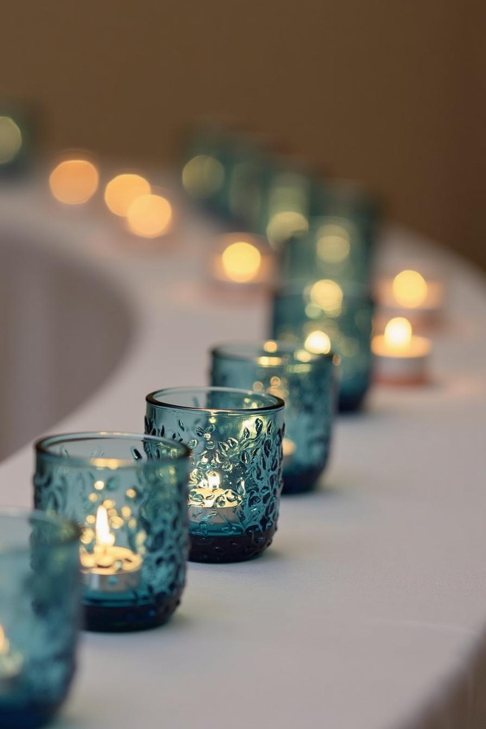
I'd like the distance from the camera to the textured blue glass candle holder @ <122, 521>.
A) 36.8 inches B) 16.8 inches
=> A
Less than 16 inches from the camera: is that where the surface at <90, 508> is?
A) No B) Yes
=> A
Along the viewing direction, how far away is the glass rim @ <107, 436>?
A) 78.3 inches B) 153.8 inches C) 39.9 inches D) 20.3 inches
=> C
